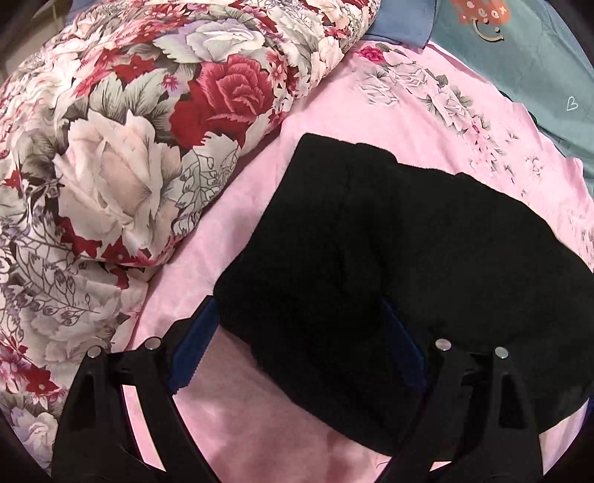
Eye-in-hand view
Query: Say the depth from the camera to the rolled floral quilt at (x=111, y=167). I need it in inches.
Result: 2.8 inches.
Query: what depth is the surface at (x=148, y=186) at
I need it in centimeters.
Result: 8.9 centimeters.
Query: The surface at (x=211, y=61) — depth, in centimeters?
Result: 9.4 centimeters.
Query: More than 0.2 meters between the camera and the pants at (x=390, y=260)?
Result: No.
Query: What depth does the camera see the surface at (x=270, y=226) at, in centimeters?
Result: 13.0 centimeters.
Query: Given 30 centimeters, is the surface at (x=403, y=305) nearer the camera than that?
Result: Yes.
